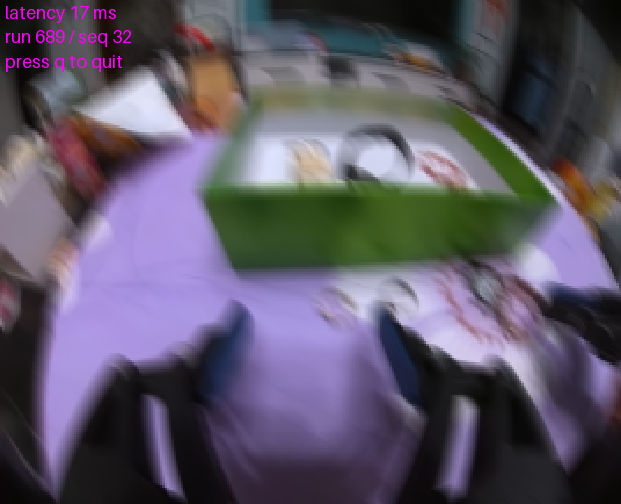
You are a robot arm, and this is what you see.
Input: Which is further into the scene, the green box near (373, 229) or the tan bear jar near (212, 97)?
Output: The tan bear jar.
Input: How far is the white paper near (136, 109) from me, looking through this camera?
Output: About 0.252 m.
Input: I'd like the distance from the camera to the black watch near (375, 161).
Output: About 0.259 m.
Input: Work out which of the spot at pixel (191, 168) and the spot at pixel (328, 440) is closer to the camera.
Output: The spot at pixel (328, 440).
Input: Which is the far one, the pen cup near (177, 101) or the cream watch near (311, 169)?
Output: The pen cup.
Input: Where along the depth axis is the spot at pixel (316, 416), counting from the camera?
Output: About 0.107 m.
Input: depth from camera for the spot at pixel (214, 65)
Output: About 0.239 m.
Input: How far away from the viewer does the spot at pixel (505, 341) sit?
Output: About 0.127 m.
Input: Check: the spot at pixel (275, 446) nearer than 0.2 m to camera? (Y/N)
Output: Y.
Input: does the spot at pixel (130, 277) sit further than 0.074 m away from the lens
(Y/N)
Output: Y.
